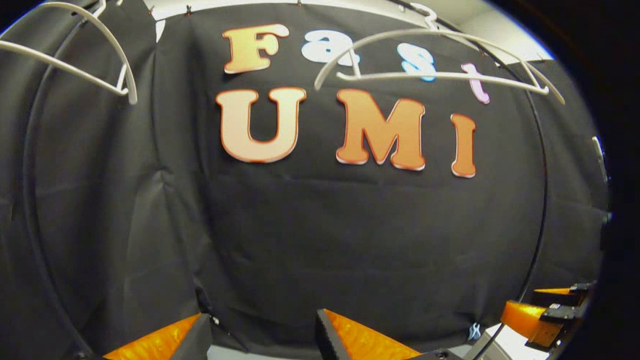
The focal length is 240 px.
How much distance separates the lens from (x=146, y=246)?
0.567 meters

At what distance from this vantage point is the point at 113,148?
473 millimetres

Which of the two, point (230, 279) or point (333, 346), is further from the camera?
point (230, 279)

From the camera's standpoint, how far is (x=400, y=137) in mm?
763

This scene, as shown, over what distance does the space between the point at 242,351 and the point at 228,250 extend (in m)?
0.742

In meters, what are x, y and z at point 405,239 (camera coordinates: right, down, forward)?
(0.331, 0.237, 0.809)

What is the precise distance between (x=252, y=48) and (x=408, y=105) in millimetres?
608

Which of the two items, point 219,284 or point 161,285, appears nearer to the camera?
point 161,285

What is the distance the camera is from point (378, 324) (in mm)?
884

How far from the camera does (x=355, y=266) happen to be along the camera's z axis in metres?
0.820

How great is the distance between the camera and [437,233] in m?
0.808

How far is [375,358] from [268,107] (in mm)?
779

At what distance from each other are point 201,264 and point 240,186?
0.422 m

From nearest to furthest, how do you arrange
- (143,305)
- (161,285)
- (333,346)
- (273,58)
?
1. (333,346)
2. (143,305)
3. (161,285)
4. (273,58)

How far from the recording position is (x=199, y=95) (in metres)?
0.725

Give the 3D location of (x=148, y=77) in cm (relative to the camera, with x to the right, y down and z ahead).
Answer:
(-58.7, -47.3, 60.6)

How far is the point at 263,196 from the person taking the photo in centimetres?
76.5

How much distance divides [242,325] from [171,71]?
4.416ft

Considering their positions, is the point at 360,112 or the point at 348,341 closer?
the point at 348,341

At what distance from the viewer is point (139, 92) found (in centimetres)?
56.7

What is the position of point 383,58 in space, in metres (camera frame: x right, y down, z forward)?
(0.294, -0.570, 0.809)

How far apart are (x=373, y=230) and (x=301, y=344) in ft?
2.559

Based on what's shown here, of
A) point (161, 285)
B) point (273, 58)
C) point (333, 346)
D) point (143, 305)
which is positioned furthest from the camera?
point (273, 58)
